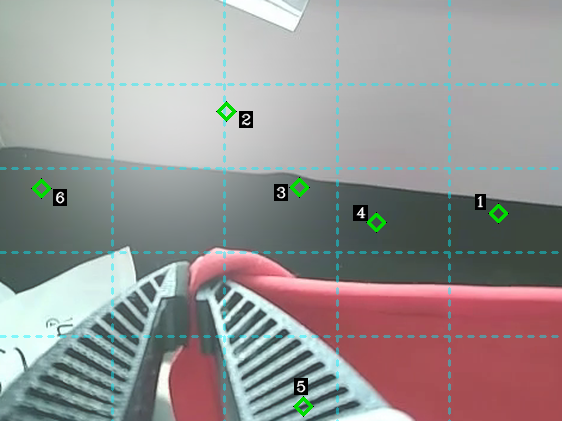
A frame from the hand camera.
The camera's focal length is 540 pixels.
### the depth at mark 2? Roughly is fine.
62 cm

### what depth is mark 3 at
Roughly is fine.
65 cm

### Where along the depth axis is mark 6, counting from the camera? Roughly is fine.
64 cm

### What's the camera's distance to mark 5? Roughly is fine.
9 cm

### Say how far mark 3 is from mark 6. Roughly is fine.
31 cm

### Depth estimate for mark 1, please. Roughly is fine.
63 cm

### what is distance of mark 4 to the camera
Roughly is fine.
61 cm

